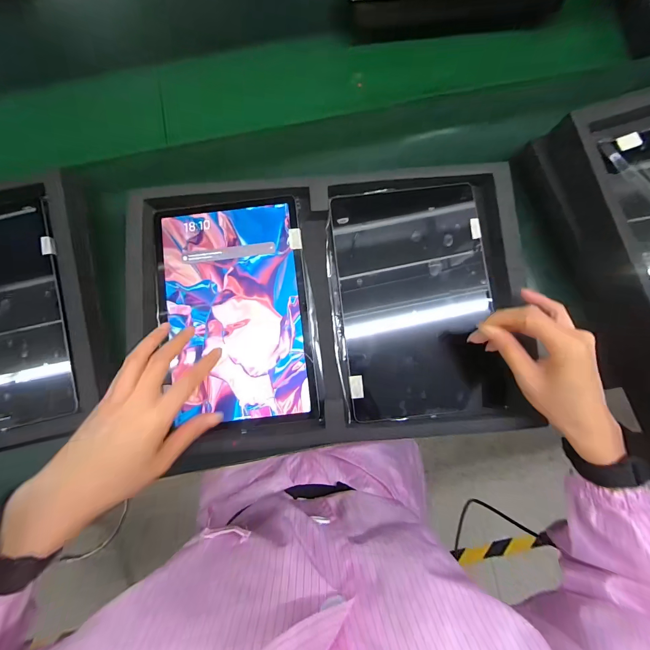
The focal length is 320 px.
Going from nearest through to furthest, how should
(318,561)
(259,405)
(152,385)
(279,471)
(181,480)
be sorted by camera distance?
1. (318,561)
2. (152,385)
3. (259,405)
4. (279,471)
5. (181,480)

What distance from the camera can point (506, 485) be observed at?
3.350ft

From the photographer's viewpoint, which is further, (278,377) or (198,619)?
(278,377)

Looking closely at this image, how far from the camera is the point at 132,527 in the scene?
0.494 m

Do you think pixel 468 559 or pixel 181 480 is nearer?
pixel 181 480

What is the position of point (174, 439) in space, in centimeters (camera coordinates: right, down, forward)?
(-12.5, 9.5, 26.8)

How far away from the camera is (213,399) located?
1.146 ft

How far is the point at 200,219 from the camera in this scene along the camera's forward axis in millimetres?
373

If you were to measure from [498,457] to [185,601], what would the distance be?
1.079m

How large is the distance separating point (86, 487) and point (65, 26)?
3.730 feet

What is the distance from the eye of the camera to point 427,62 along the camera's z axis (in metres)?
0.515

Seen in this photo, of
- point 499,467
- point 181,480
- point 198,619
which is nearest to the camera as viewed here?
point 198,619

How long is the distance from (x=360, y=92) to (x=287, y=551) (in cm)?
67.7

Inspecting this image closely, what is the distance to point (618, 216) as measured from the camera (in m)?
0.321

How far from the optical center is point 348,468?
0.462m

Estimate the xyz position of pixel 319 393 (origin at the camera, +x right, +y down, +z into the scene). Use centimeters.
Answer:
(-0.6, 7.4, 35.2)

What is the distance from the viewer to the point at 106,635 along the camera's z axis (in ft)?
0.642

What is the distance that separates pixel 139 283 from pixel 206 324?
3.26 inches

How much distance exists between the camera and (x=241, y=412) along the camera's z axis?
1.147 feet

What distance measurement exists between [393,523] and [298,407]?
14.8cm

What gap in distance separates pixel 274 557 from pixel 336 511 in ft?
0.345

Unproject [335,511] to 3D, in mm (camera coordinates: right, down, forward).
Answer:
(11, 193, 335)

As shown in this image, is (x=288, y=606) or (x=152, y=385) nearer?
(x=288, y=606)
